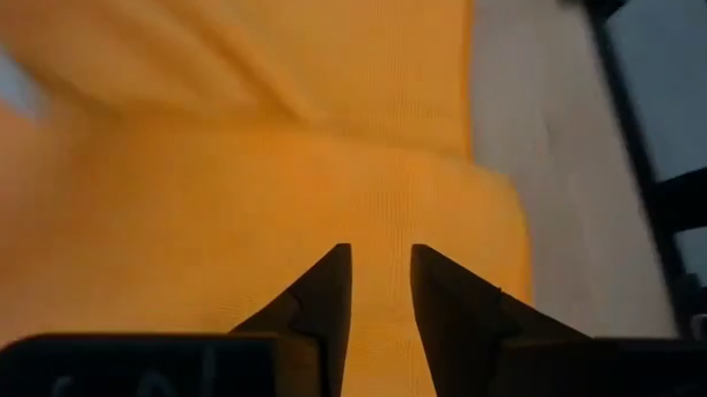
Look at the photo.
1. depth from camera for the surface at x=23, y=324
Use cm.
roughly 14.1 centimetres
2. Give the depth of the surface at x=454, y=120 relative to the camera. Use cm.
roughly 21.3 centimetres
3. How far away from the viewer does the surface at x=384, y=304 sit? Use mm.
roughly 176 millimetres
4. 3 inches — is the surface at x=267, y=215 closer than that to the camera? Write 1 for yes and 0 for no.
0
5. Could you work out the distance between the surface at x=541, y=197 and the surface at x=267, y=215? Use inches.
roughly 6.1 inches
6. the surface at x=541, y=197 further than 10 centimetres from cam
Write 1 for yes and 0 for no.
1
